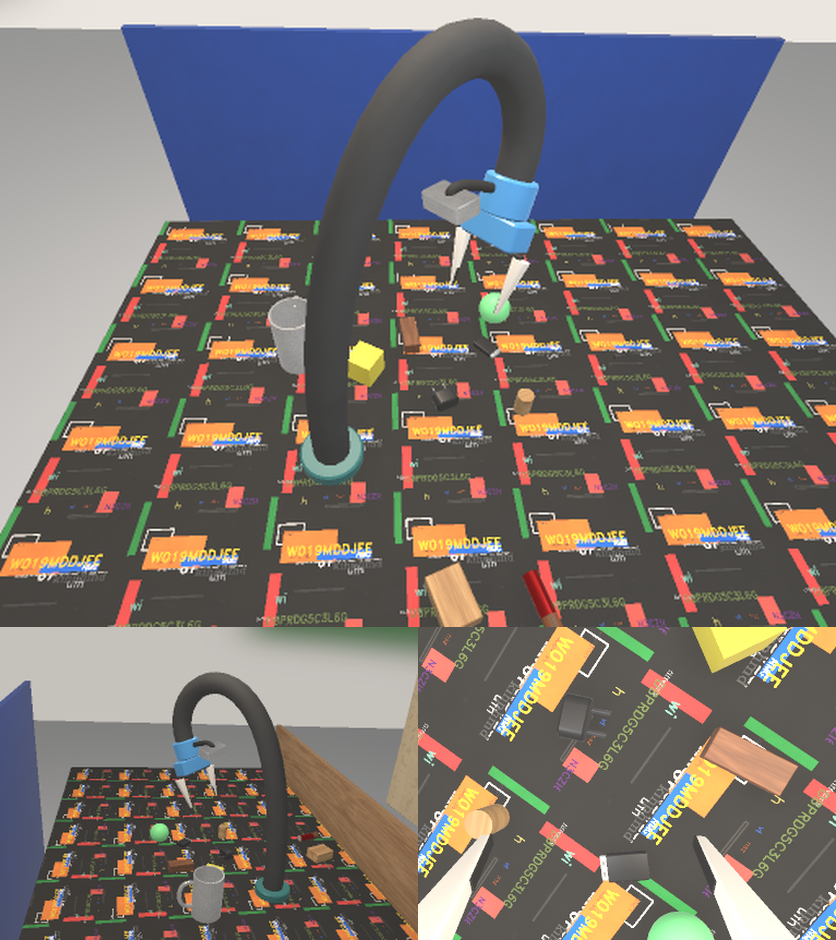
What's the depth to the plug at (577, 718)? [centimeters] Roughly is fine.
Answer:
29 cm
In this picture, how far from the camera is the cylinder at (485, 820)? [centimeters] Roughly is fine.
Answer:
29 cm
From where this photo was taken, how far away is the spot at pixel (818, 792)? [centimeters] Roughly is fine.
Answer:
31 cm
